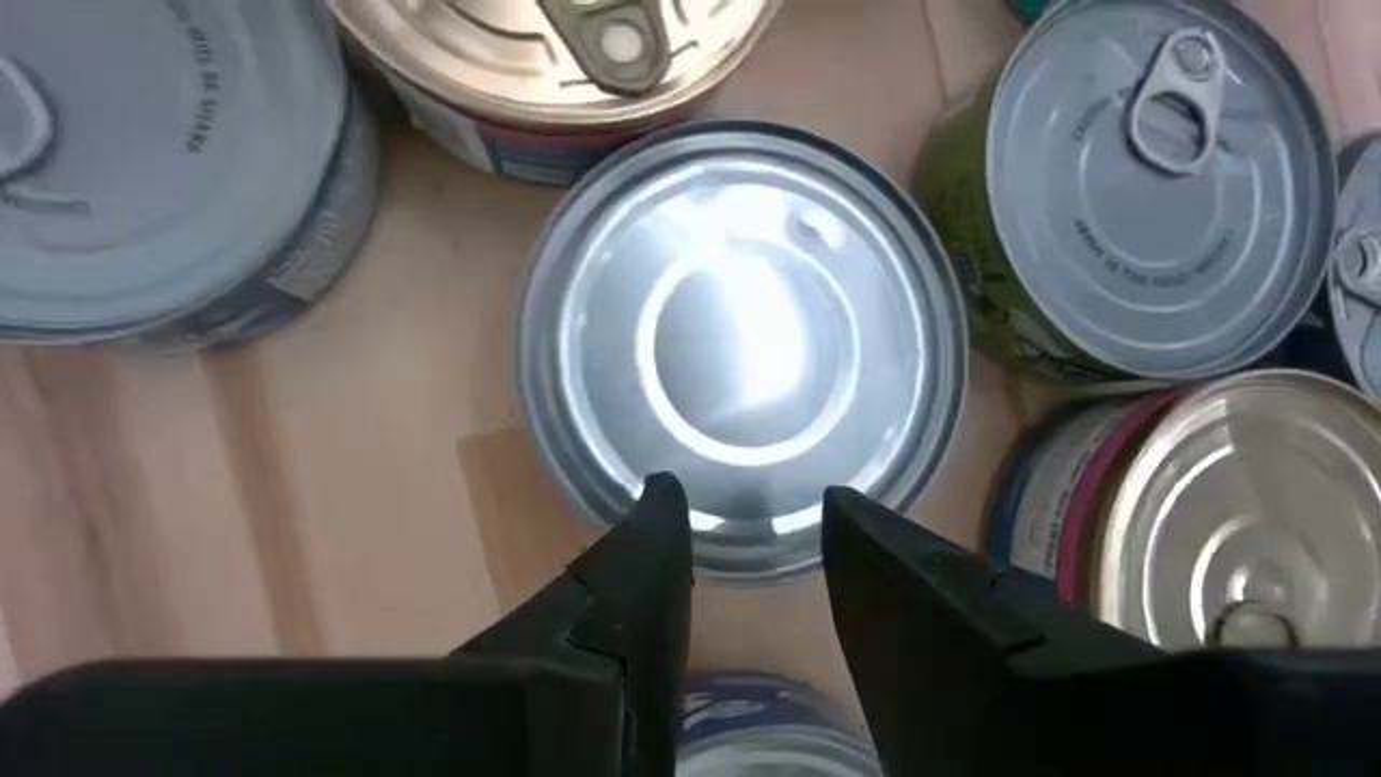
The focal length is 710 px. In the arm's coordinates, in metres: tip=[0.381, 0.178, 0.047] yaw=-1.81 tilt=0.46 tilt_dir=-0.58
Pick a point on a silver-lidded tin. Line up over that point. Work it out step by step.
Silver-lidded tin: pixel (743, 344)
Where the gripper would land: (743, 505)
Gap right in the picture ≈ 0.000 m
Gap up in the picture ≈ 0.029 m
Picture right, in the arm's axes = (cos(yaw), sin(yaw)) = (cos(-1.81), sin(-1.81)) = (-0.237, -0.972)
Picture up, in the arm's axes = (-sin(yaw), cos(yaw)) = (0.972, -0.237)
Move = gap right * picture right + gap up * picture up = 0.000 * (-0.237, -0.972) + 0.029 * (0.972, -0.237) = (0.028, -0.007) m
Goal = tip + move = (0.381, 0.178) + (0.028, -0.007) = (0.409, 0.171) m
Distance to move = sqrt(0.028^2 + (-0.007)^2) = 0.029 m
Already lined up (within 0.02 m)? 0.029 >= 0.02, so no
